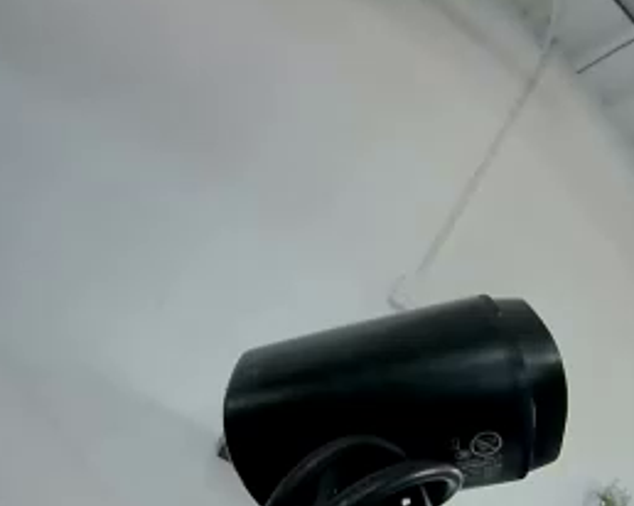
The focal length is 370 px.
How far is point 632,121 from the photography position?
1386 mm

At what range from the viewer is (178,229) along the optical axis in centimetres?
91.4

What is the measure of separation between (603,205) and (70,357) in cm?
182.2

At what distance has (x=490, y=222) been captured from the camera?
1124 millimetres

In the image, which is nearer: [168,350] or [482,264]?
[168,350]

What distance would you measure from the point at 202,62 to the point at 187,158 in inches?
11.40

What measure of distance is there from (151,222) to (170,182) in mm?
109

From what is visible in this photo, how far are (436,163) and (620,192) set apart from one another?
2.955 ft

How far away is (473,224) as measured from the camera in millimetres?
1106

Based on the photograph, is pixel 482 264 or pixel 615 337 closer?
pixel 482 264

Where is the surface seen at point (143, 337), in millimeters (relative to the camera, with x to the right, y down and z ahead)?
(-416, 181, 837)

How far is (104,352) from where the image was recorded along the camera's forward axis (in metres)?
0.809

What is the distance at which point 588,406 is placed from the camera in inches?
43.57

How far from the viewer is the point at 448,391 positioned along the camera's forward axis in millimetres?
112

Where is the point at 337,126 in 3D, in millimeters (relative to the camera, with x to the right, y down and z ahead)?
(54, -348, 1068)

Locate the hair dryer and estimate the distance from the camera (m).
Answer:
[399, 391], 0.116 m

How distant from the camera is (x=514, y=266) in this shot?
44.01 inches
